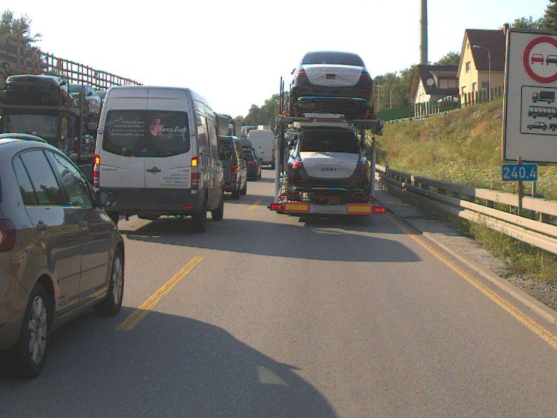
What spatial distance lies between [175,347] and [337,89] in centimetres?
1337

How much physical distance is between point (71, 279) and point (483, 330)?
3529 millimetres

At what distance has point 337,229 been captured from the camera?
67.2 ft

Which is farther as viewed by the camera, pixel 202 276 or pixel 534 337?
pixel 202 276

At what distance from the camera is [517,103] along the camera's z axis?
48.6 feet

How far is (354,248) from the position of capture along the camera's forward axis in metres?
16.0

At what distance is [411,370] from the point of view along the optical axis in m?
6.89

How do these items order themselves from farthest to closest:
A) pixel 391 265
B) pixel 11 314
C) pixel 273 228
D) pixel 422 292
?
pixel 273 228 → pixel 391 265 → pixel 422 292 → pixel 11 314

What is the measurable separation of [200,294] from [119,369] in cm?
357

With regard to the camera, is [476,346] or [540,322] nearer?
[476,346]

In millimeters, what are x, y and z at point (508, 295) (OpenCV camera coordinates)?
(2534, 905, 10598)

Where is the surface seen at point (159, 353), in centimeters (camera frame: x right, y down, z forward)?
(-90, 105, 748)

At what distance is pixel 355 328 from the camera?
8.59m

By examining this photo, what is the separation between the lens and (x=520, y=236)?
13.1 m

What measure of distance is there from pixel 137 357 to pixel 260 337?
1.21 m

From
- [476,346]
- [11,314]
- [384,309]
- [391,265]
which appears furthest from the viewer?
[391,265]

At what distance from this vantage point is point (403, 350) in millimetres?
7615

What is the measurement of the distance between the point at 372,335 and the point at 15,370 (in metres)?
3.25

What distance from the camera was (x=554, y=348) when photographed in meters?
7.60

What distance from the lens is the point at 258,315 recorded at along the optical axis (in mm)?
9261

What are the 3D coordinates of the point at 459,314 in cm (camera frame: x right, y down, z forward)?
(176, 97, 935)

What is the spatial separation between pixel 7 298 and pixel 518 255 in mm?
8592

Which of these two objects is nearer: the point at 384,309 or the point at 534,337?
the point at 534,337
